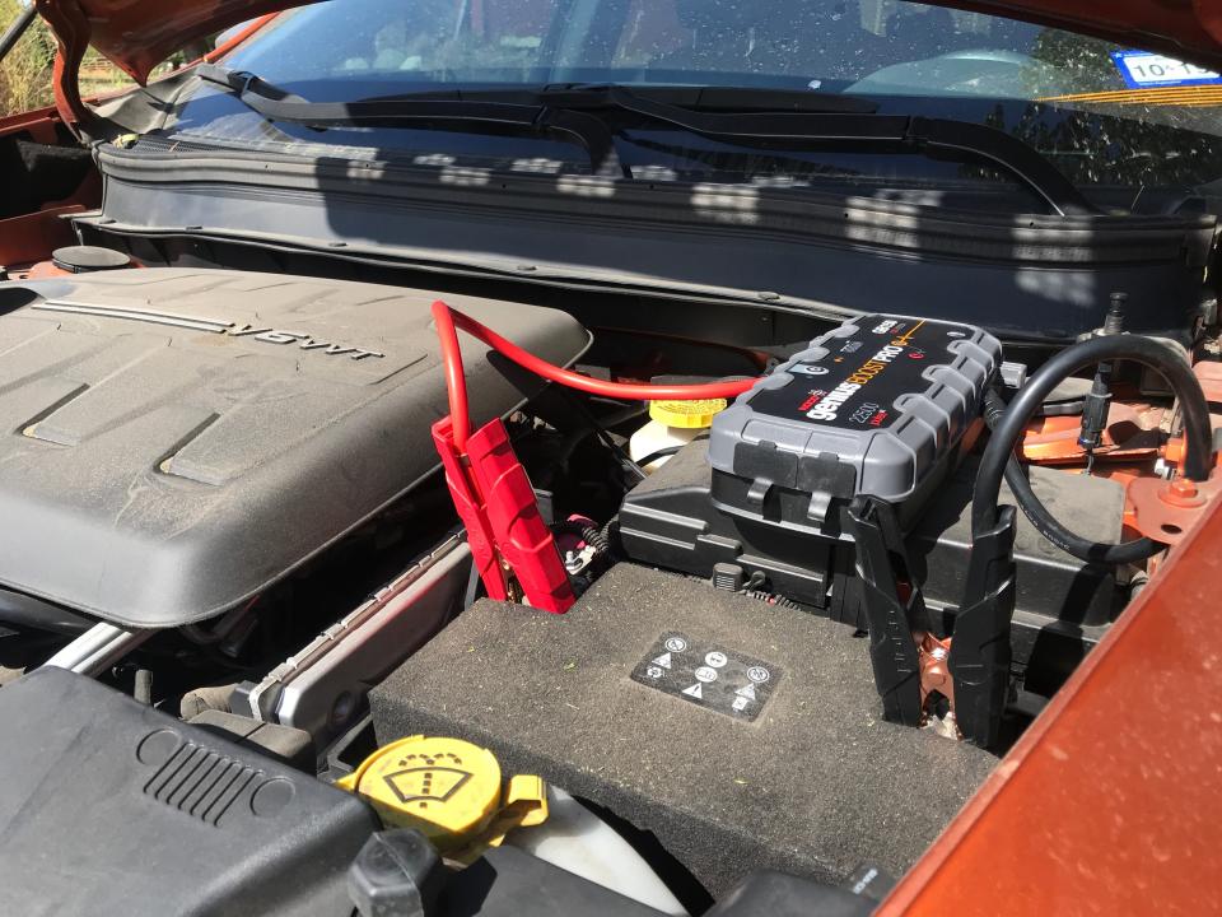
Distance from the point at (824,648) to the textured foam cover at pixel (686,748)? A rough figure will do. Around 0.10m, point to point.
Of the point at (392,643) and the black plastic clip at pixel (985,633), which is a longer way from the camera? It's the point at (392,643).
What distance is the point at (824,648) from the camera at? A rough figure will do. About 0.67m from the camera.
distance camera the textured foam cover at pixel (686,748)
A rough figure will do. The camera is 0.61m from the textured foam cover at pixel (686,748).
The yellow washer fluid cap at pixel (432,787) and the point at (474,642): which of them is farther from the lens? the point at (474,642)
